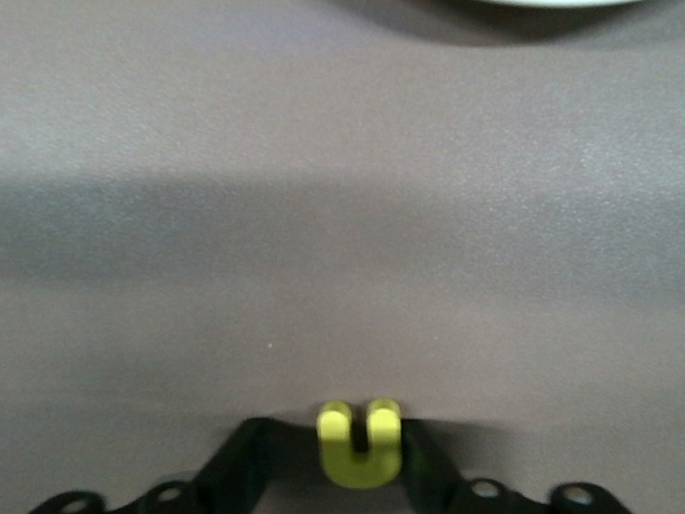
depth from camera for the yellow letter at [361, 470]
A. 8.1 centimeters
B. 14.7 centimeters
B.
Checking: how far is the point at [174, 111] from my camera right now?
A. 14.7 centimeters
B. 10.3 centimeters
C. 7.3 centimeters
A.
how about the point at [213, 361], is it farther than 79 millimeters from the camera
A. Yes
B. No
A.
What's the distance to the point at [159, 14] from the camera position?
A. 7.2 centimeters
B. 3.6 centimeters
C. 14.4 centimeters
C.
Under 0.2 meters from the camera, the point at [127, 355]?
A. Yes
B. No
A.
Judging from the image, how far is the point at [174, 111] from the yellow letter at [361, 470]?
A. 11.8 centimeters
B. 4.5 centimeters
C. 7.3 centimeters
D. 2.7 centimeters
A.
